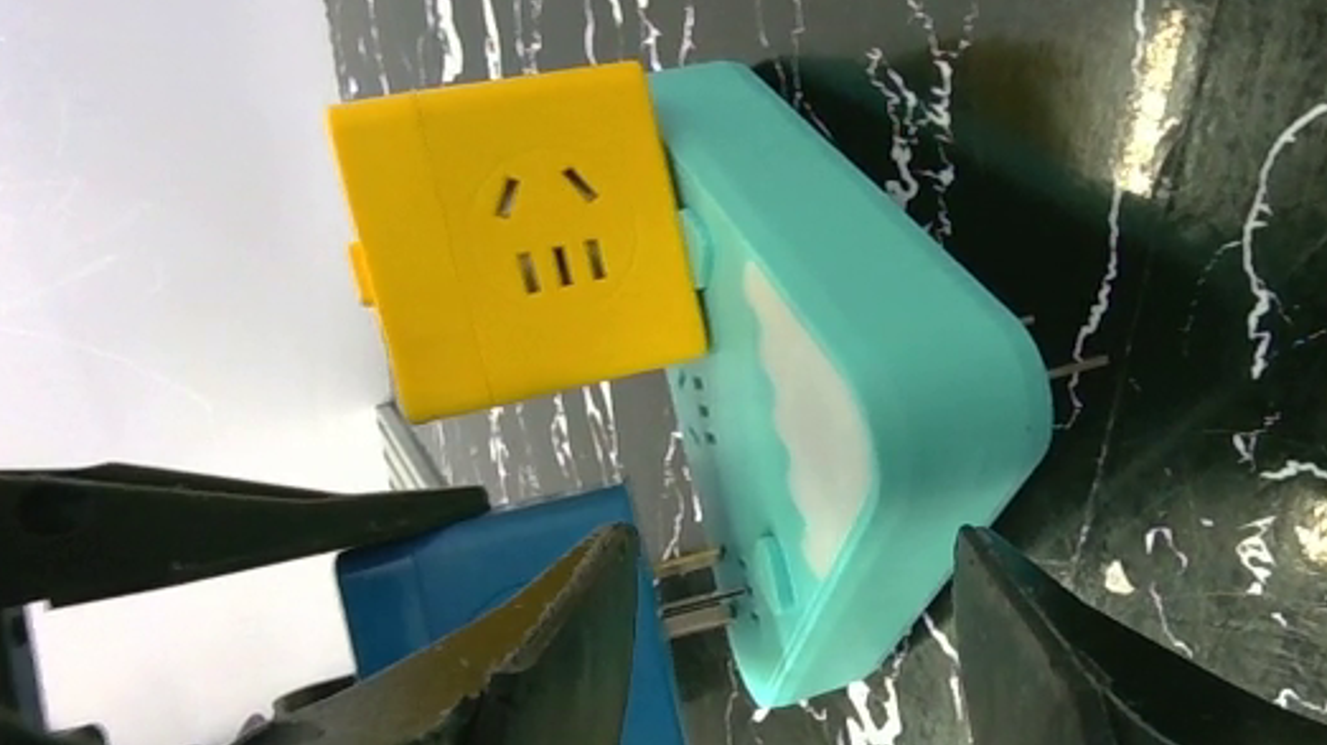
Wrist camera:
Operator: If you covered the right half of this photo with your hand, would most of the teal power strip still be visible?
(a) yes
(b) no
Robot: (b) no
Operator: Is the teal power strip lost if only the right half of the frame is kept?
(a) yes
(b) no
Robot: (b) no
